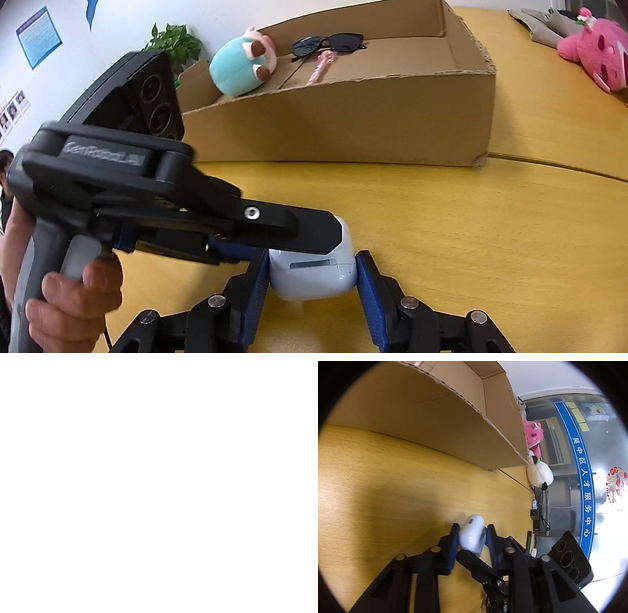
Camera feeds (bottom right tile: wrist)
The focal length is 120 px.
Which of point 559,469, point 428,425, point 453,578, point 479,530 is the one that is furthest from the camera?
point 559,469

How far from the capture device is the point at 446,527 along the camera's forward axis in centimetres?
13.9

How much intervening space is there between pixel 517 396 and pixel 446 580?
0.988 meters

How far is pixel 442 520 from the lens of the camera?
136 millimetres

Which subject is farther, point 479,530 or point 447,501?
point 447,501

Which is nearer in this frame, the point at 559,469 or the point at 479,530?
the point at 479,530

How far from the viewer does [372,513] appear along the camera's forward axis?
0.238 ft

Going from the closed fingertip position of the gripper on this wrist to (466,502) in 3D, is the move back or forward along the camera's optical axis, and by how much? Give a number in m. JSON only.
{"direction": "forward", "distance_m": 0.042}

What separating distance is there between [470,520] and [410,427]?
0.325ft

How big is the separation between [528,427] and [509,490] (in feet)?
1.115

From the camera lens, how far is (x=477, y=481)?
7.72 inches

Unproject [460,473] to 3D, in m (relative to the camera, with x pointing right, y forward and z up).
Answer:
(-0.018, 0.166, 0.030)

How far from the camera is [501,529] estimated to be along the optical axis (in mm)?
265

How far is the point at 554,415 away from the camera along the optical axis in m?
0.616

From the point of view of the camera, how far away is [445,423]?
0.068 meters

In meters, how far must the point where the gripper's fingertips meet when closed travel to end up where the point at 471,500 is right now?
0.057

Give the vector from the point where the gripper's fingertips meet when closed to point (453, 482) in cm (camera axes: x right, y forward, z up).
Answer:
(-2.6, 2.3, 5.1)

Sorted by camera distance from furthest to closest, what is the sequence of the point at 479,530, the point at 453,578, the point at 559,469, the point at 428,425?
the point at 559,469, the point at 453,578, the point at 479,530, the point at 428,425

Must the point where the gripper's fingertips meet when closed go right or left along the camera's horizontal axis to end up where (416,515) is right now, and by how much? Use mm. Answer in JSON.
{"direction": "left", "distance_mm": 57}

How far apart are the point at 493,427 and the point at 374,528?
0.123 m

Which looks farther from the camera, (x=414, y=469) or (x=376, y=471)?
(x=414, y=469)

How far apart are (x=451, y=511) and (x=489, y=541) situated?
7.5 cm

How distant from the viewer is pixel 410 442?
0.104 metres

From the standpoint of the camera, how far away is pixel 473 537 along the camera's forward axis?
0.330 feet

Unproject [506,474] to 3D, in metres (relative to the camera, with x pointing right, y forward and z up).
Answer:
(0.088, 0.310, 0.053)

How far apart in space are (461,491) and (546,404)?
1.090 m

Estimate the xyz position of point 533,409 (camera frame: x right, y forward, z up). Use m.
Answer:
(0.508, 0.724, 0.725)
